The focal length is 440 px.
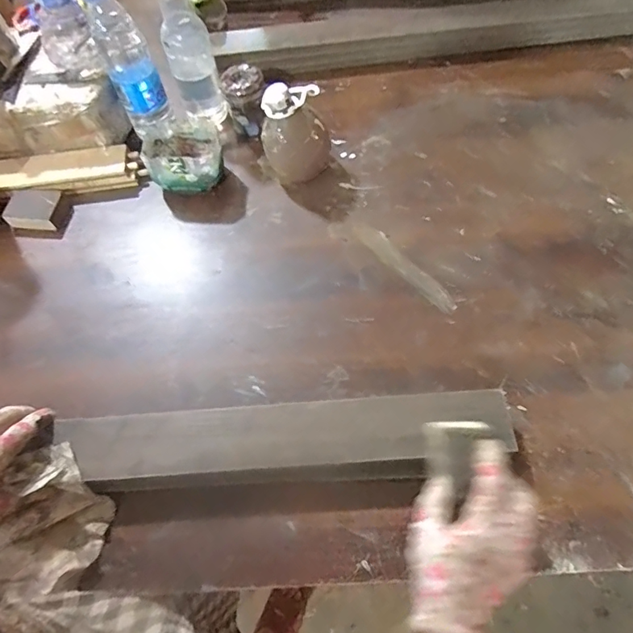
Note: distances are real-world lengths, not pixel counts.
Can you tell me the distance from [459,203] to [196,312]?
1.243 feet

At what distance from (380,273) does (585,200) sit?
0.303 meters

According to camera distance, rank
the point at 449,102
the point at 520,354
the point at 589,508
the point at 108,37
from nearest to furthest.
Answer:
the point at 589,508 → the point at 520,354 → the point at 108,37 → the point at 449,102

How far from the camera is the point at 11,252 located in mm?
603

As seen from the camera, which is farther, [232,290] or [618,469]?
[232,290]

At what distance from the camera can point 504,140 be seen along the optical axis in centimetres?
64.5

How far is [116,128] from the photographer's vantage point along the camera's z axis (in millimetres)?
634

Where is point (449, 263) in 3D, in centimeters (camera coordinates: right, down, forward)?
(17.0, -6.8, 56.9)

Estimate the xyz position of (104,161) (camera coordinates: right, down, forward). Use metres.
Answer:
(-0.304, -0.223, 0.637)

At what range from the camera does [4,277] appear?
585mm

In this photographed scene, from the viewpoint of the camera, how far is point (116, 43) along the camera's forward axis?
566mm

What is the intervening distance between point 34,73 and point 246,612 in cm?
113.7

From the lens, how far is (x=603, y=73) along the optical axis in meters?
0.713

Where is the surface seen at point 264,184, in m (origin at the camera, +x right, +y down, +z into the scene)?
(-0.075, -0.190, 0.636)

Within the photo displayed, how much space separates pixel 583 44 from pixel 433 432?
2.370 ft

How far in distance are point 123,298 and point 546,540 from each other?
1.767 feet

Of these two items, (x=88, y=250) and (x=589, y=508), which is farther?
(x=88, y=250)

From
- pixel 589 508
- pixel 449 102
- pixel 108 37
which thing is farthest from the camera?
pixel 449 102

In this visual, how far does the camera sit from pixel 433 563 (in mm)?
351

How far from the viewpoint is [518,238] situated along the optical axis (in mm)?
578

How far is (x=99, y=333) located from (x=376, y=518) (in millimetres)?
381

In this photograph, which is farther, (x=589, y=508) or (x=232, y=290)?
(x=232, y=290)

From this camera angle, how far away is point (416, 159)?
0.635 meters
